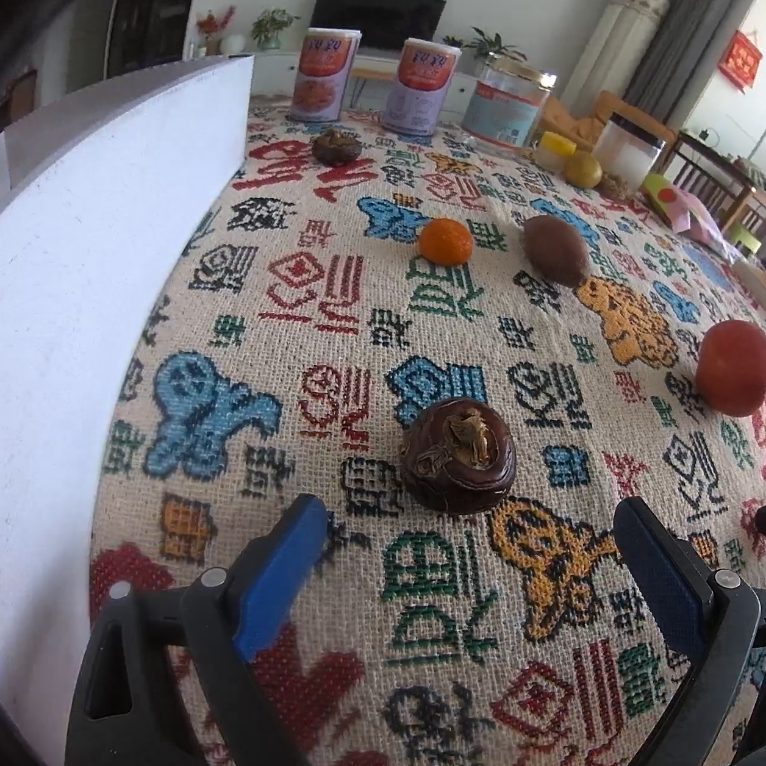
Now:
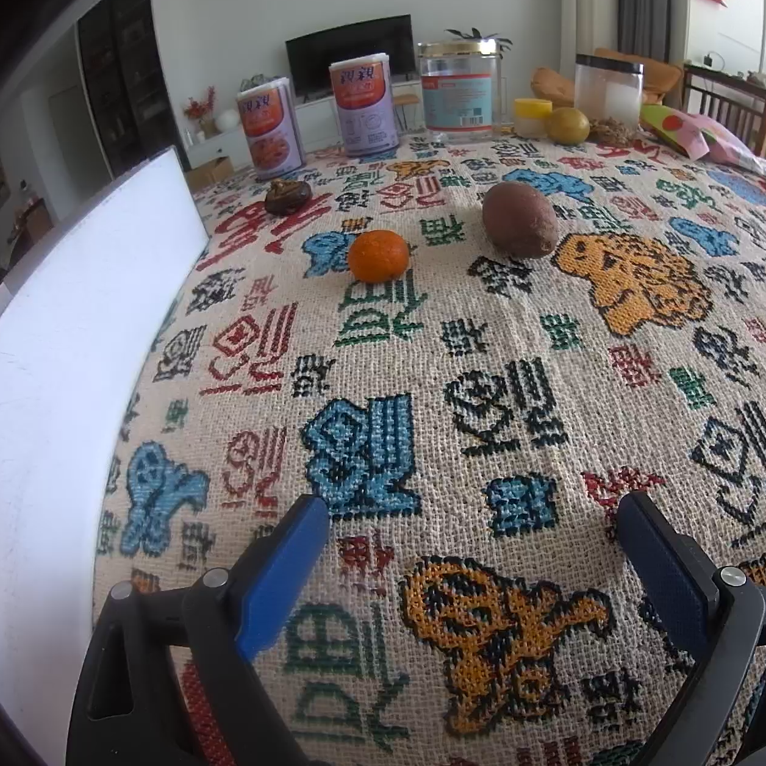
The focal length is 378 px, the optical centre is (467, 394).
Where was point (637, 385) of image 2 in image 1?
[631, 402]
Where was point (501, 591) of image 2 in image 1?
[557, 526]
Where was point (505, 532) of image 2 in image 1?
[558, 484]
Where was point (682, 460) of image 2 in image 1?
[658, 458]
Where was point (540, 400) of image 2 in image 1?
[574, 396]
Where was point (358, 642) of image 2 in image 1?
[455, 564]
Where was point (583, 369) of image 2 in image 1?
[598, 381]
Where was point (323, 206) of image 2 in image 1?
[369, 171]
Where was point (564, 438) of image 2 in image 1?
[590, 426]
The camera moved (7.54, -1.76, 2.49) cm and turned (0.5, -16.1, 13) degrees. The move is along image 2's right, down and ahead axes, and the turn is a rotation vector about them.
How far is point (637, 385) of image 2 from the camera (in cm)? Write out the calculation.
In image 1: (631, 402)
Lens distortion: too large to triangulate
Depth ≈ 14.3 cm
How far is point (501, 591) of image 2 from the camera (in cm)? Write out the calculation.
In image 1: (557, 526)
Lens distortion: too large to triangulate
Depth ≈ 10.1 cm
